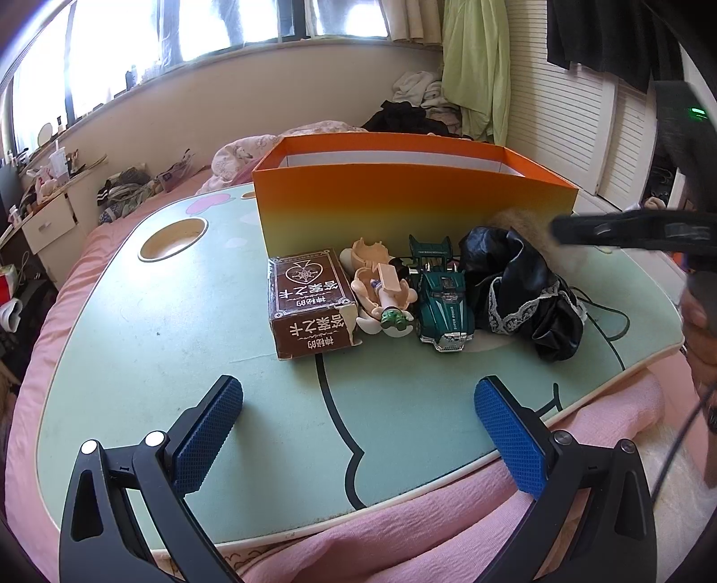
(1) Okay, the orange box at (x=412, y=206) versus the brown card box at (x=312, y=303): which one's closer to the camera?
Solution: the brown card box
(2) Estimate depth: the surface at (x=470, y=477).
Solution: 8.4 cm
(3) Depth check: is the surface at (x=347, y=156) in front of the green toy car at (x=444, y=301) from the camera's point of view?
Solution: no
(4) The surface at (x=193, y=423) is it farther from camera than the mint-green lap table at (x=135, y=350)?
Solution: no
